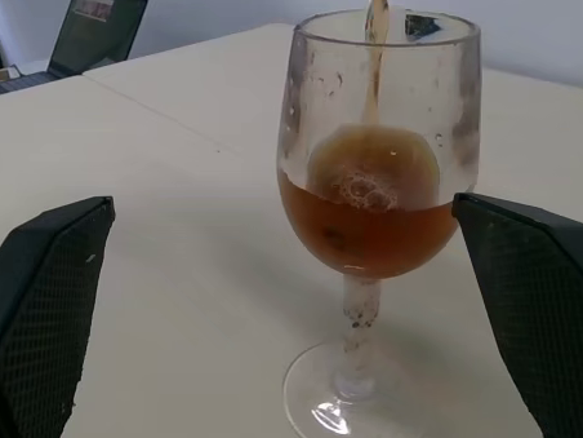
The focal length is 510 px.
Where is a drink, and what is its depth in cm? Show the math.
Pixel: (366, 215)
Endpoints: (300, 237), (437, 168)
Size in pixels = √((437 − 300)² + (237 − 168)²) = 153 px
Real size ≈ 5.3 cm
Distance from the camera = focal length × real size ÷ size in pixels = 510 × 5.3 ÷ 153 = 17.7 cm
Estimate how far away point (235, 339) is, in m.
0.26
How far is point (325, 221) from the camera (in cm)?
17.0
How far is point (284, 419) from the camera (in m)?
0.22
